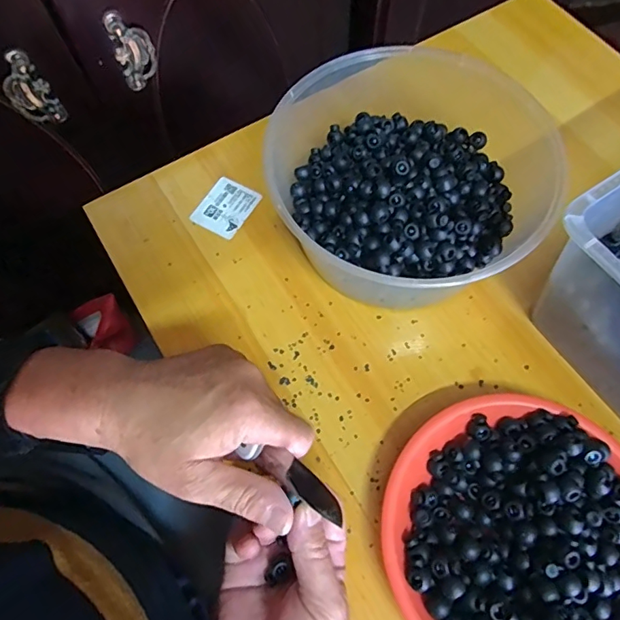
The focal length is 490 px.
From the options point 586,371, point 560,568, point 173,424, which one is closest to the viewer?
point 173,424

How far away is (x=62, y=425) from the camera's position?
0.284m

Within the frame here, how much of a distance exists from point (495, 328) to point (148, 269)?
31.7cm

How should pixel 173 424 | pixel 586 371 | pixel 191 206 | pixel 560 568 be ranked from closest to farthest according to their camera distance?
pixel 173 424
pixel 560 568
pixel 586 371
pixel 191 206

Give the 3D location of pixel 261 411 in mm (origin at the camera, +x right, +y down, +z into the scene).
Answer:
(-28, 59, 285)

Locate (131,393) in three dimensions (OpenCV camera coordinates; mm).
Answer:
(-105, 49, 288)

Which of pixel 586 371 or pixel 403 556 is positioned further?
pixel 586 371

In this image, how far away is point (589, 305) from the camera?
0.356 metres

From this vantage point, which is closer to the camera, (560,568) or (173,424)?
(173,424)

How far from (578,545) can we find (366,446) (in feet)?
0.510

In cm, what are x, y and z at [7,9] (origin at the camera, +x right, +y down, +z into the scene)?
(-27.1, -26.9, 43.9)

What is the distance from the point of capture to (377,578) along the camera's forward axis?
355mm

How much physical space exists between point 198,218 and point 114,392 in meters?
0.233

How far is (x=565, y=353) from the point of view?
410mm

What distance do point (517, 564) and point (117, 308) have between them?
722 millimetres

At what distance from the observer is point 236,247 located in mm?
463

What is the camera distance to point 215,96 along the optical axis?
0.647 m

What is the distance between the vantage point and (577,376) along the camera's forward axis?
0.405 meters

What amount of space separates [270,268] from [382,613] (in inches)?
11.36

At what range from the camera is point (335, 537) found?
321mm

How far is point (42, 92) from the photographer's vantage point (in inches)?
20.12

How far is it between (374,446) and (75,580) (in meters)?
0.223

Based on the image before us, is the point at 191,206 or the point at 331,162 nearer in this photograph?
the point at 331,162
